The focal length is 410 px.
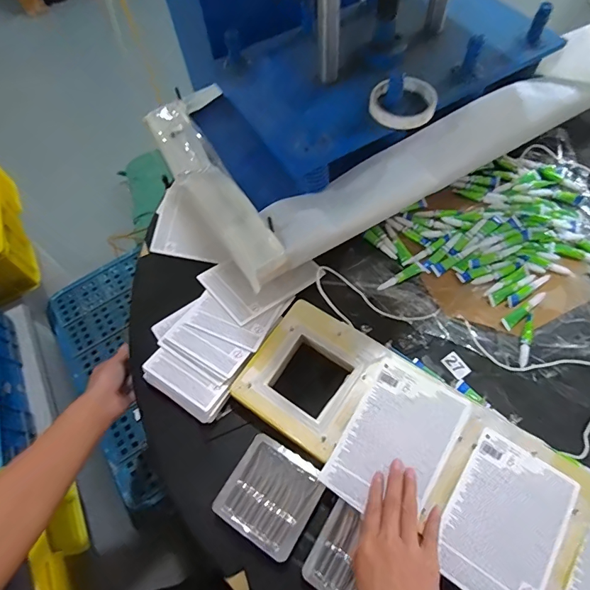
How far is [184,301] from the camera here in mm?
633

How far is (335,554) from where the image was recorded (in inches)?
18.28

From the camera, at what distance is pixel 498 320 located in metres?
0.598

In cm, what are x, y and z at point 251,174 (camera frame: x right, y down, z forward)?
(-6.5, -18.0, 61.5)

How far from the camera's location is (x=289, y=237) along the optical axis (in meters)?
0.571

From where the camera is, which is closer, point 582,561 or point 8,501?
point 8,501

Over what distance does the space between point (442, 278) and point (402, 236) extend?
0.309ft

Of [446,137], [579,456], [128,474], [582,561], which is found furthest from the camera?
[128,474]

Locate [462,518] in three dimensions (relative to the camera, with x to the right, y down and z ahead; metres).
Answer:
(0.187, 0.249, 0.457)

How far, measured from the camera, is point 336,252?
26.20 inches

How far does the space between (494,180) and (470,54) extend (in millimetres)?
212

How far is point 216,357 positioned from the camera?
0.562m

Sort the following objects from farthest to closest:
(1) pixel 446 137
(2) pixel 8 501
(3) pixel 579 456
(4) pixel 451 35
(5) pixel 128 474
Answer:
(5) pixel 128 474 → (4) pixel 451 35 → (1) pixel 446 137 → (3) pixel 579 456 → (2) pixel 8 501

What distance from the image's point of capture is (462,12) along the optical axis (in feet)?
2.091

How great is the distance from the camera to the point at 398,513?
435 mm

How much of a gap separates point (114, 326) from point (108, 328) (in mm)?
14

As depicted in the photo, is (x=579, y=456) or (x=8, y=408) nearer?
(x=579, y=456)

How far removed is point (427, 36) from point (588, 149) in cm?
35.5

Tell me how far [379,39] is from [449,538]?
691mm

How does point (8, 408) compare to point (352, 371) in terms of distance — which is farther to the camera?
point (8, 408)

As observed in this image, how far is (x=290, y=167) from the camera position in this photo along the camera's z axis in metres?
0.561

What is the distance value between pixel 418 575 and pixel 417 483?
92 mm

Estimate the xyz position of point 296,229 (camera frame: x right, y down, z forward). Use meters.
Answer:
(0.002, -0.092, 0.575)
